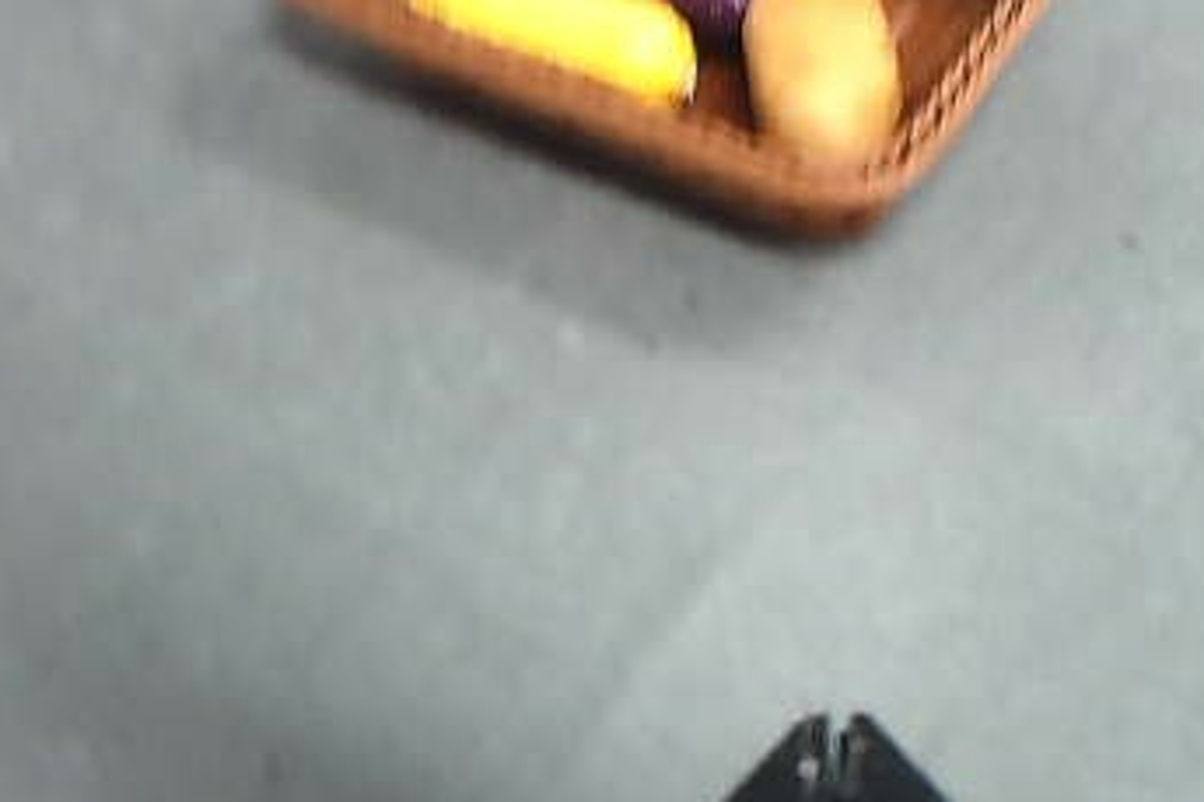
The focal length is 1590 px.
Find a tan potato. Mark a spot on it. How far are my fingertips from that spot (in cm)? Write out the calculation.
Where the fingertips would meet: at (833, 768), depth ≈ 13.3 cm
Tan potato: at (820, 40), depth ≈ 59.5 cm
Ahead = object depth - fingertip depth = 59.5 - 13.3 = 46.2 cm
Right of the fingertips ≈ -0.5 cm
Down from the fingertips ≈ -17.9 cm
Distance = √(ahead² + right² + down²) = √(46.2² + (-0.5)² + (-17.9)²) = 49.5 cm
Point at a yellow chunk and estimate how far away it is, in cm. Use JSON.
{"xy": [610, 33], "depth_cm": 61.8}
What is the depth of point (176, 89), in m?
0.664
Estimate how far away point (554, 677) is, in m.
0.499
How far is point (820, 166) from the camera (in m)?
0.584
